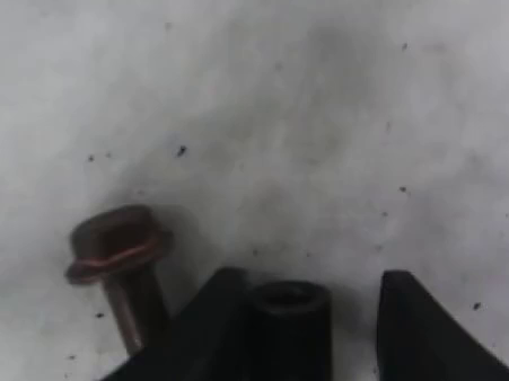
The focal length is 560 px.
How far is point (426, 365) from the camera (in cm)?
8.4
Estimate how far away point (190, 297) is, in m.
0.120
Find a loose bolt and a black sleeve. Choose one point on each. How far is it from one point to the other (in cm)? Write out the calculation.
Loose bolt: pixel (121, 258), depth ≈ 10.5 cm
Black sleeve: pixel (290, 366), depth ≈ 10.7 cm
Offset in the image plane ≈ 3.8 cm
Depth offset = 10.7 − 10.5 = 0.2 cm
Straight-line distance = √(offset in the image plane² + depth offset²) = √(3.8² + 0.2²) = 3.8 cm
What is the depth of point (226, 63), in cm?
11.6
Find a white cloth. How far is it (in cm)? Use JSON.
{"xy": [397, 50], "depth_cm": 12.0}
